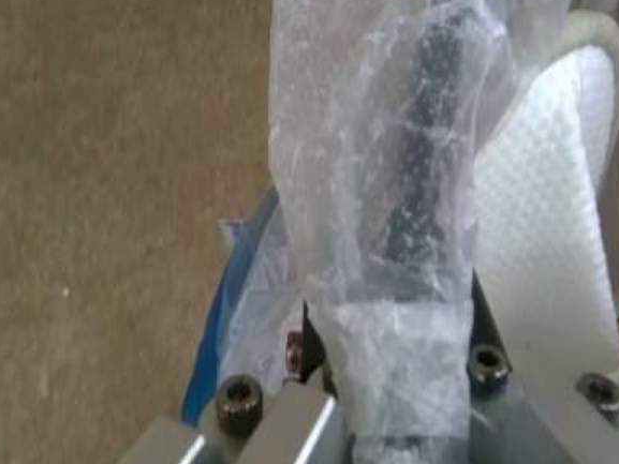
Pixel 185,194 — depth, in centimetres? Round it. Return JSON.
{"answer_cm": 49}
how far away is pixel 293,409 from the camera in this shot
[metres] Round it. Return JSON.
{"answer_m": 0.09}
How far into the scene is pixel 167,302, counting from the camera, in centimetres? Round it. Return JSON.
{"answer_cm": 44}
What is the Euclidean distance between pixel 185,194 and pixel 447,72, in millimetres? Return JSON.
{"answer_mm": 419}
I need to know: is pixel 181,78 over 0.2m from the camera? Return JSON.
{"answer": true}
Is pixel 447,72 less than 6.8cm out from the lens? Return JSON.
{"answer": false}
